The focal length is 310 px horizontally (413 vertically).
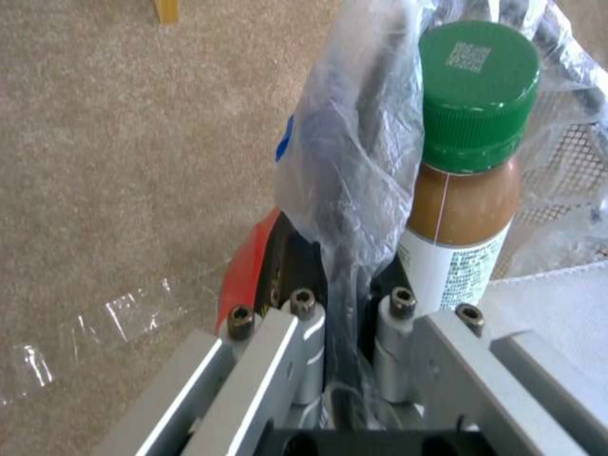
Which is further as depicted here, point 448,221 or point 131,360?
point 131,360

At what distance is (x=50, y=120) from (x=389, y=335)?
47.1 cm

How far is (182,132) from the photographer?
1.471 feet

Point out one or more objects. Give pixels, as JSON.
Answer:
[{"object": "green-capped bottle", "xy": [472, 158]}]

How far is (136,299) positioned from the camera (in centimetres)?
40.1

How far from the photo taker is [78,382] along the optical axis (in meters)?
0.37

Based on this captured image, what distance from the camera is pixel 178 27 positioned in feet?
1.53

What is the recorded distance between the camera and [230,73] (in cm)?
48.9

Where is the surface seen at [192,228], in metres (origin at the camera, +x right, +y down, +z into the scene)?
(-0.156, -0.001, 0.438)

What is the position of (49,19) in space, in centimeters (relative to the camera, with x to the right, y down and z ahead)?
(-33.5, -20.7, 40.6)

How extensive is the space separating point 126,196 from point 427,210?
393 millimetres

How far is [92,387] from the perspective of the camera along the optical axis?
1.227 feet

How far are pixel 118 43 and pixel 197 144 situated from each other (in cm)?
14.9

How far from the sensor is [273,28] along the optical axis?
529 mm

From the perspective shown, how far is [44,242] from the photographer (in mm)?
372

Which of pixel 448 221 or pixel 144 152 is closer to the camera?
pixel 448 221

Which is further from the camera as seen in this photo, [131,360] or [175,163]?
[175,163]

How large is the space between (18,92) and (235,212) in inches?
11.29
